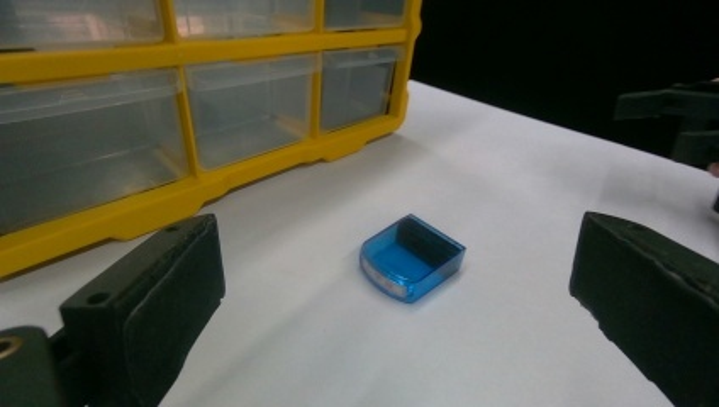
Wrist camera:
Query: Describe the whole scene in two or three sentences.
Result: A small, open, see-through plastic container sits on a white surface between two dark gripper fingers. Behind it on the left is a storage unit with clear drawers in a coloured frame. The background at the upper right is very dark.
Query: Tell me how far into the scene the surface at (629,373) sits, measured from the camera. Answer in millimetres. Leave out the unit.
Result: 209
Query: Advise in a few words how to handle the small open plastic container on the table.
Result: Grip its sides gently, without squeezing hard.
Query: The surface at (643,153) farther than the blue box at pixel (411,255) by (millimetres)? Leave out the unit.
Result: 233
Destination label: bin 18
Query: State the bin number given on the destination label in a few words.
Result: Bin 18
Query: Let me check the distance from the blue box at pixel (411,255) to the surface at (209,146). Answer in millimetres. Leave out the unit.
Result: 172
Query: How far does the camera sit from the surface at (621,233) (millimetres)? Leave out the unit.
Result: 77
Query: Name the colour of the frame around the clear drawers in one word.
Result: Yellow
